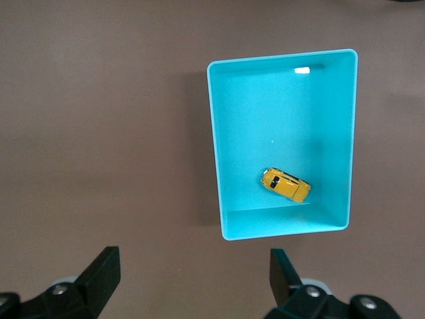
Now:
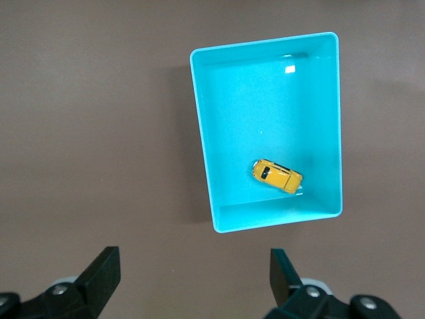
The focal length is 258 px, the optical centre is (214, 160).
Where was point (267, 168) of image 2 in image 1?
[277, 177]
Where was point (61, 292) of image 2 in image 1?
on the gripper
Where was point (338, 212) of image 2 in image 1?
[344, 225]
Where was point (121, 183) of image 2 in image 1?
[133, 185]
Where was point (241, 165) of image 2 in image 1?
[251, 173]
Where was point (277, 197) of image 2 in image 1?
[285, 204]
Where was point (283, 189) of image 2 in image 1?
[291, 198]
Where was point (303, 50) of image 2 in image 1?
[320, 63]
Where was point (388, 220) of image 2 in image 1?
[393, 231]
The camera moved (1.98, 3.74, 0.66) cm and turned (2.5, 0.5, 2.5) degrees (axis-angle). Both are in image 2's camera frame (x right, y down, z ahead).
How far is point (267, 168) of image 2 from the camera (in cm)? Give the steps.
Same point in image 1: (277, 177)
Lens distortion: small
Corrected for the turn = (277, 177) rotated by (-2.5, -0.5, -2.5) degrees = (276, 186)
Parallax in y = 186 - 168 = 18 px
Pixels from centre = 186 - 160 = 26 px
Depth = (focal length × move down - pixels from centre × move ahead) / parallax = (258 × 3.74 - 26 × 0.66) / 18 = (964.92 - 17.16) / 18 = 947.76 / 18 = 52.7 cm
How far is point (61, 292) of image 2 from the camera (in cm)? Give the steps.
Same point in image 1: it moves with the camera, so can't triangulate
Estimated depth ≈ 10.3 cm
